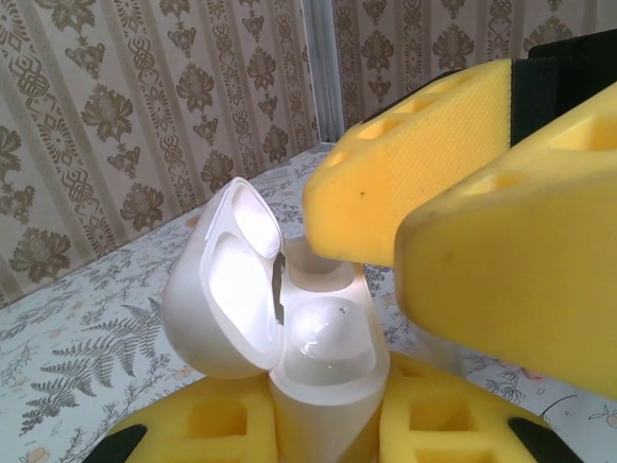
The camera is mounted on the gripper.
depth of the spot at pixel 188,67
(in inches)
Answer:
24.2 inches
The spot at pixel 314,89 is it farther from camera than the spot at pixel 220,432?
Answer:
yes
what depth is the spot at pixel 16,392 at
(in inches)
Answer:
13.8 inches
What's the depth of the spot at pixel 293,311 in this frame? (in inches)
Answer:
3.2 inches
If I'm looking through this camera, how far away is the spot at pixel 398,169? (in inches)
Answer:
3.5 inches
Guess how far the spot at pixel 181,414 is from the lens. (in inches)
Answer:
2.6 inches
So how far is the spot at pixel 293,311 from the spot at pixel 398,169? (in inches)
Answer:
1.5 inches
